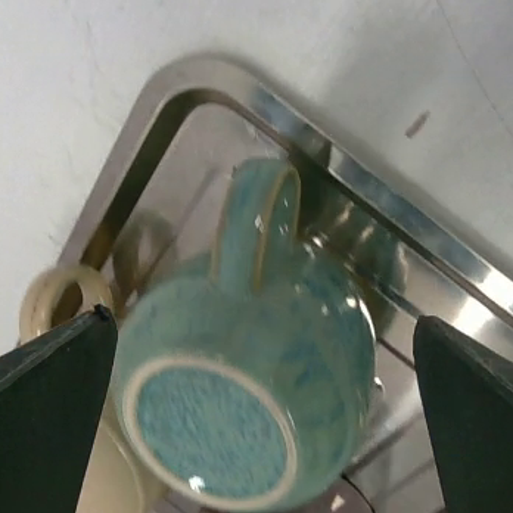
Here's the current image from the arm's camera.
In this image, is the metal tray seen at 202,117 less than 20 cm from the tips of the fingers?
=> yes
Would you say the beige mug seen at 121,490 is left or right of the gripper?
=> left
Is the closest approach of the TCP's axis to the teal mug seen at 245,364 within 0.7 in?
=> no
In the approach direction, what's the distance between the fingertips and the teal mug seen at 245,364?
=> Around 1.4 cm forward.
